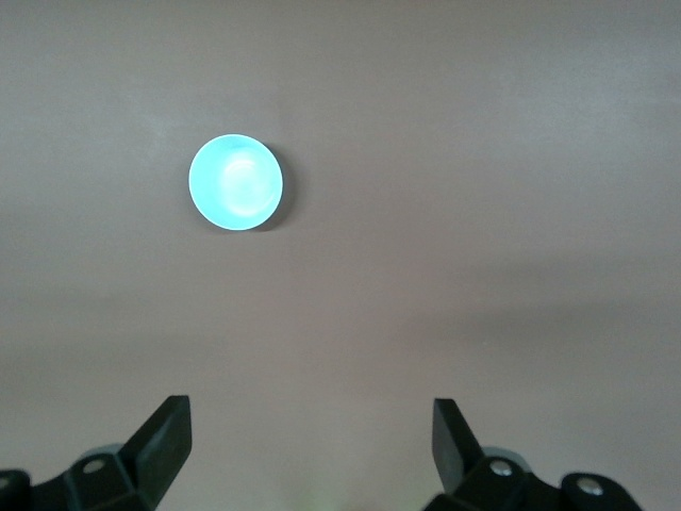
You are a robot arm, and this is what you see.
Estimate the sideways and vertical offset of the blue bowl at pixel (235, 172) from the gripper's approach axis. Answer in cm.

Left: 13.0 cm, then up: 12.7 cm

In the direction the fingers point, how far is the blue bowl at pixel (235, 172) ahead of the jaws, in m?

~0.410 m

